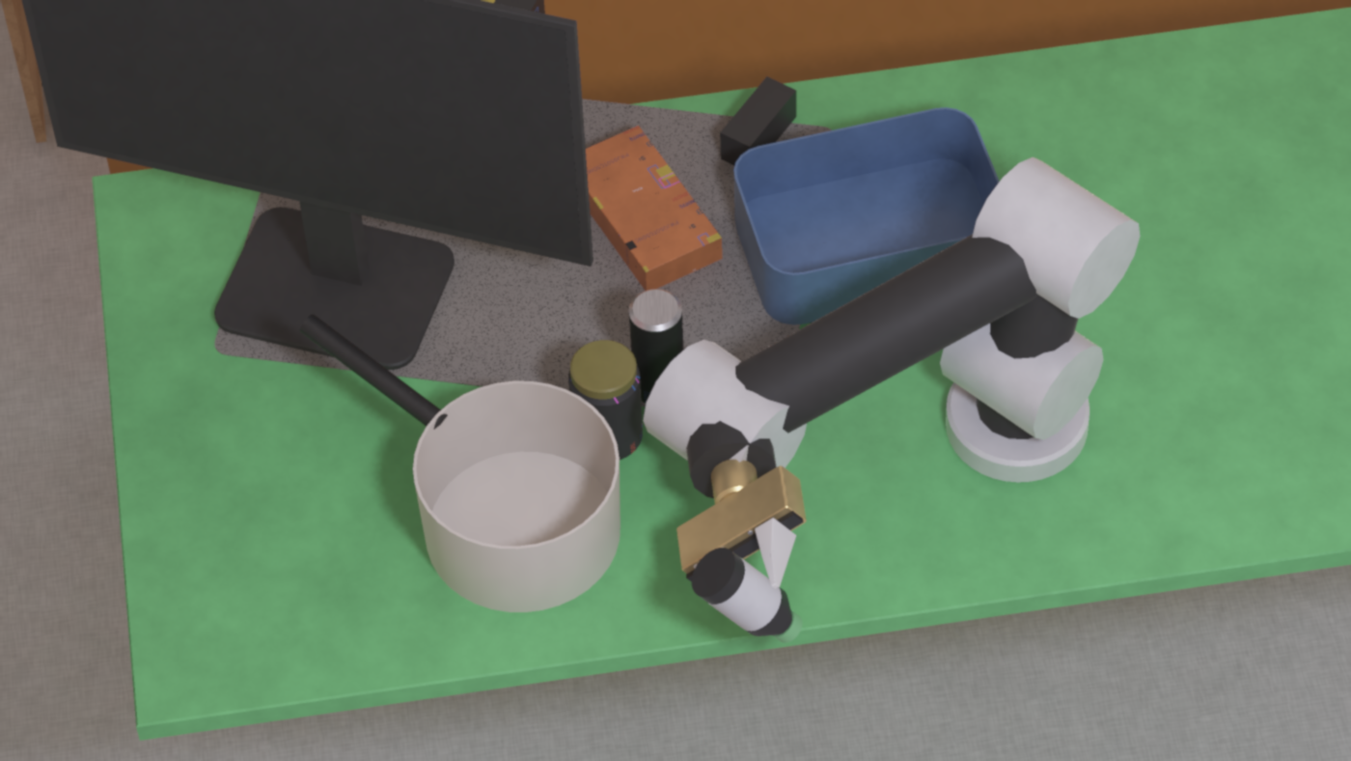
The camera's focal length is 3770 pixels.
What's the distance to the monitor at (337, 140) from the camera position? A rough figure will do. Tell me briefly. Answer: 12 feet, roughly.
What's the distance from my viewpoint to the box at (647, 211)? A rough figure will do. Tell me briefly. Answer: Maybe 13 feet.
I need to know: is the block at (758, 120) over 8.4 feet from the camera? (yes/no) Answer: yes
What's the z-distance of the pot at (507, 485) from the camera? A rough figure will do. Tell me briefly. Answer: Estimated at 12 feet.
